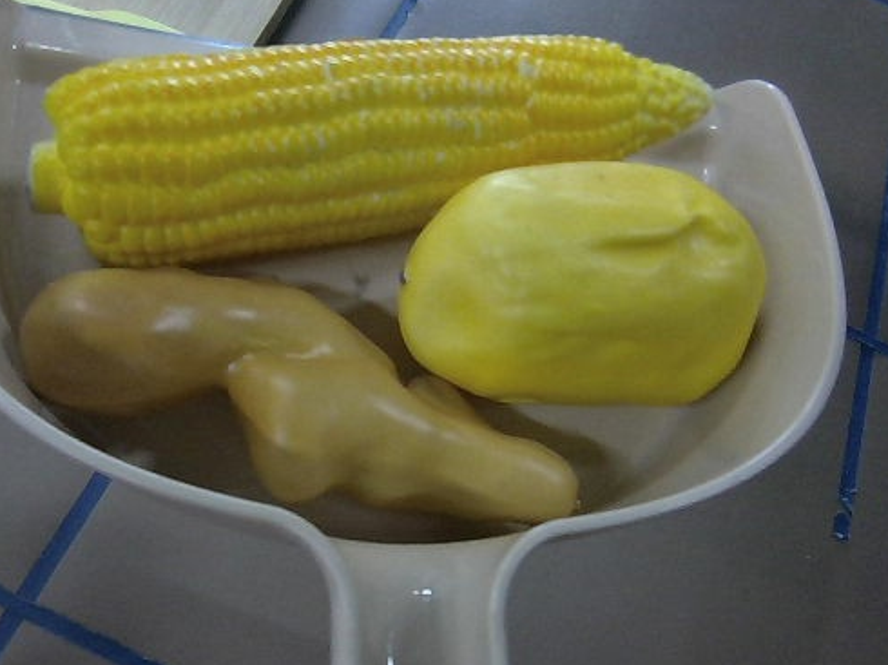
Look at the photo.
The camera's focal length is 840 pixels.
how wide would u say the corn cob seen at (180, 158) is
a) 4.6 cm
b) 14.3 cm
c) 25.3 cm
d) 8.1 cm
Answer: a)
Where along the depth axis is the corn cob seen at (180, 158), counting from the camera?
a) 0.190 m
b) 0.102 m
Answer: a)
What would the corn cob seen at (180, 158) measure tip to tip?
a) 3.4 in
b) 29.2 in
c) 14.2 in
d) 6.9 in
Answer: d)
